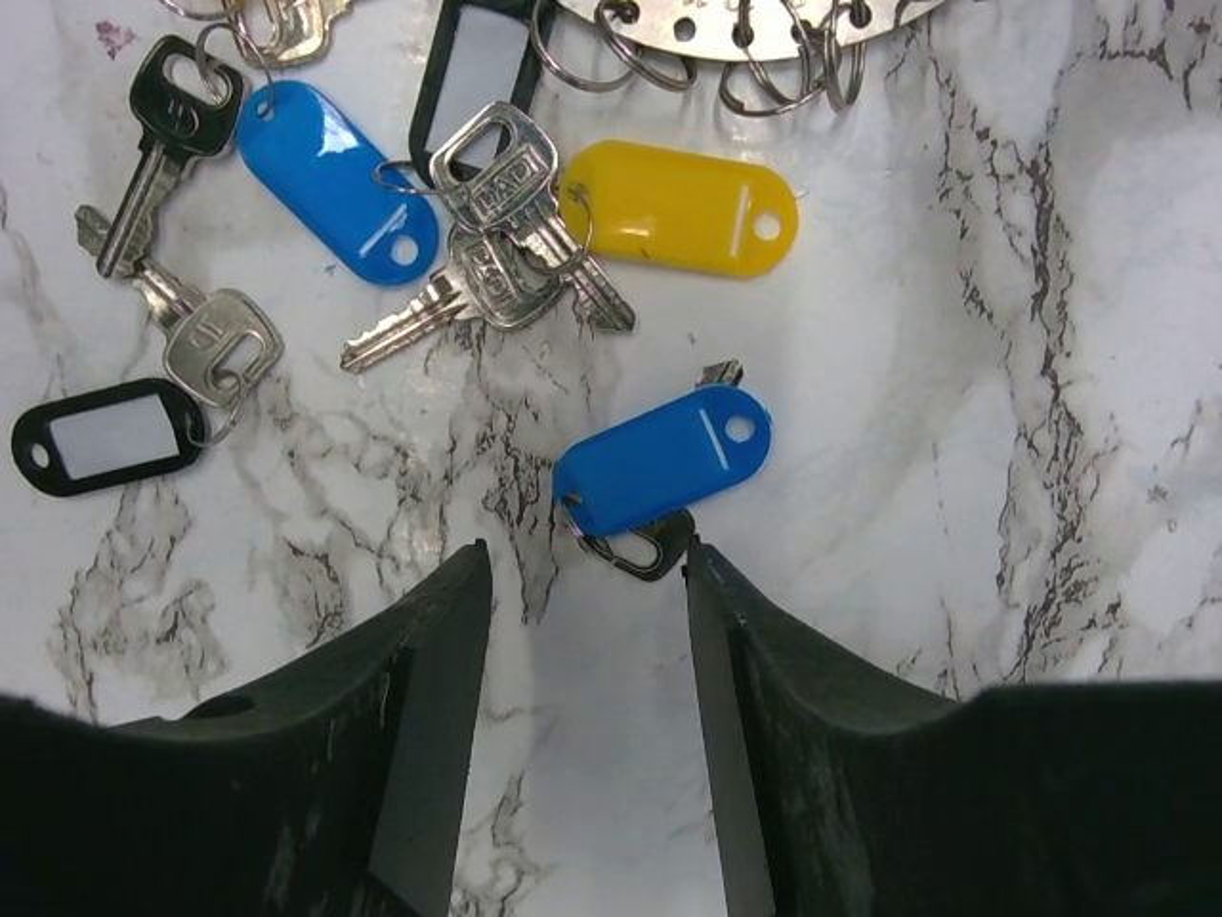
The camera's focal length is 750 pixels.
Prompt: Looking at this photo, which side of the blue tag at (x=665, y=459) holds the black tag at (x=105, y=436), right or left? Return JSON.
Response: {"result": "left"}

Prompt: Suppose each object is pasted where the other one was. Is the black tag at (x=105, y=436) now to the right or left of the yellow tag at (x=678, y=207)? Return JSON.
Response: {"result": "right"}

